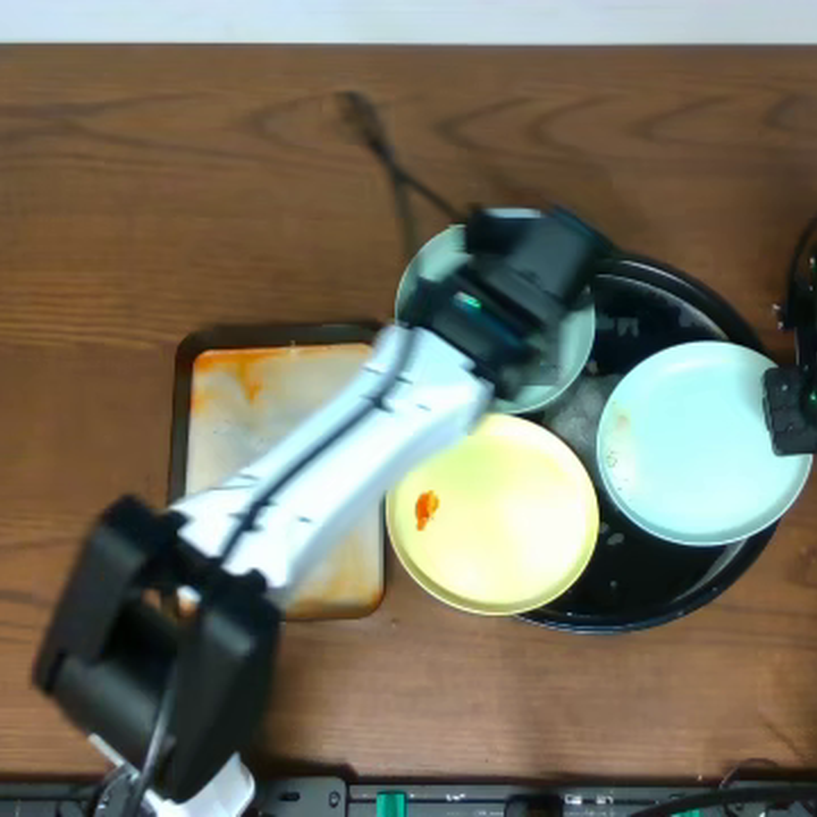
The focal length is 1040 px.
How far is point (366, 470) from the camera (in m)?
0.496
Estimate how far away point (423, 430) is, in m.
0.525
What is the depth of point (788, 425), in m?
0.787
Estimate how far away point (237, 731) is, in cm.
47.7
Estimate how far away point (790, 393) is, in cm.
79.1
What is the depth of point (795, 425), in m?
0.787
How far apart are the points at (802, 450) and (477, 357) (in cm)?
34.7
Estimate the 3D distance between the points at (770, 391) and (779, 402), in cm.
1.1
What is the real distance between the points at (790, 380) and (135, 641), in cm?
52.7
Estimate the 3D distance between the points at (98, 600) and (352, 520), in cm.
12.4
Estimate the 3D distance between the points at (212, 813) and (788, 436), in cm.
48.4
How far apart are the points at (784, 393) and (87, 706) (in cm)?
54.5
